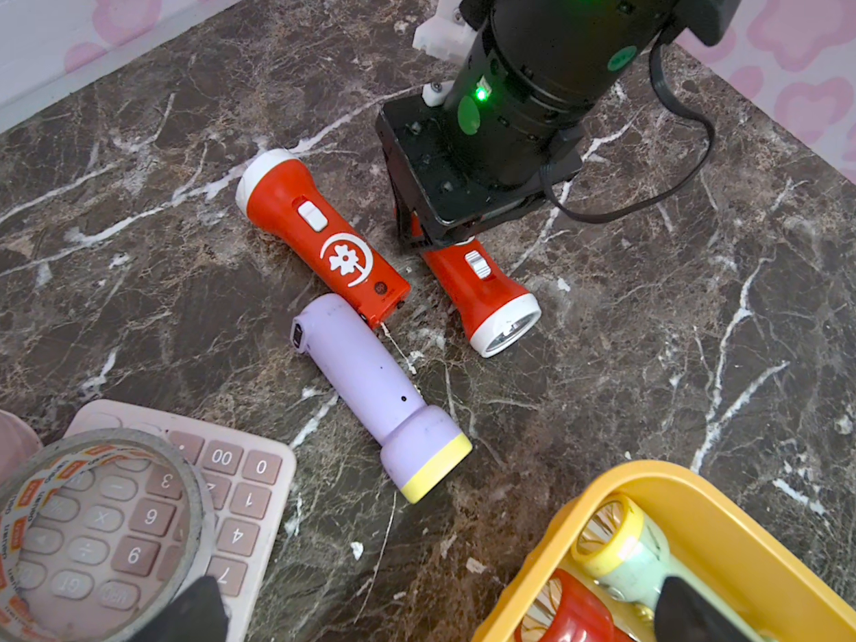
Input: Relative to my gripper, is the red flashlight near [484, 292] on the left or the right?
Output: right
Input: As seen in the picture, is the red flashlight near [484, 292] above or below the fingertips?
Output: above
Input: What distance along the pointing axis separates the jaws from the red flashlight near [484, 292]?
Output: 196 mm
